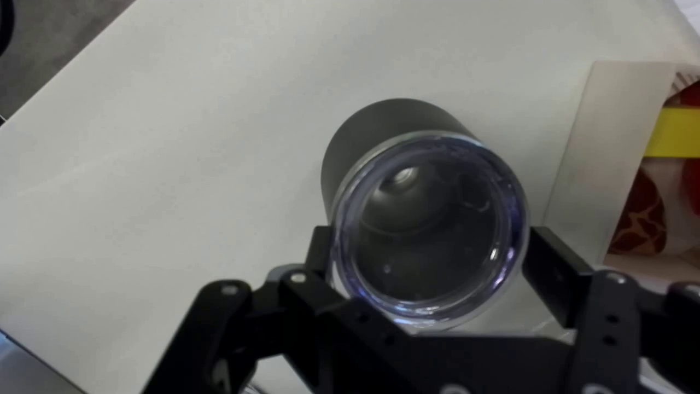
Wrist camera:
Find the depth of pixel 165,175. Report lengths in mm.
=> 264 millimeters
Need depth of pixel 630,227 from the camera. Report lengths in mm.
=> 274 millimeters
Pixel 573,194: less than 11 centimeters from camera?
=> no
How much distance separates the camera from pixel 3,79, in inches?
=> 42.4 inches
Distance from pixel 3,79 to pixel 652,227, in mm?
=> 1437 millimeters
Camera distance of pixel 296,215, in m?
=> 0.278 meters
